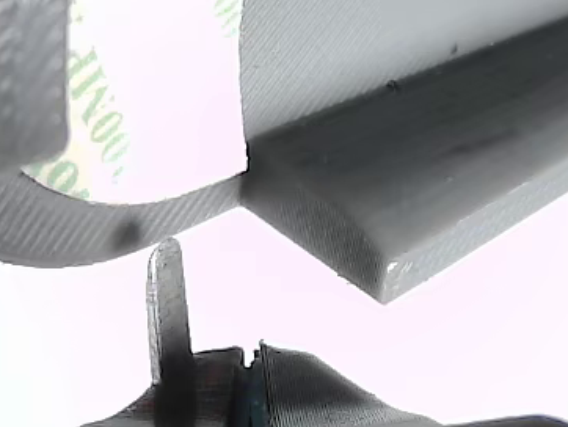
Query: What's the distance from my viewpoint to the spot at (x=488, y=143) (cm)?
Result: 12.4 centimeters.
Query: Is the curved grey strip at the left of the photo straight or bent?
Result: Bent into a curve
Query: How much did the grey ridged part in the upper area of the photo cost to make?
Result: The photo does not show how much the part cost to make.
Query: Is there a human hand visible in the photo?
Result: No, there is no human hand visible in the photo.
Query: Which is further off, the surface at (x=364, y=110) or the surface at (x=138, y=138)?
Result: The surface at (x=364, y=110).
Query: Please determine whether the surface at (x=360, y=182) is closer to the camera than the surface at (x=410, y=358).
Result: Yes.
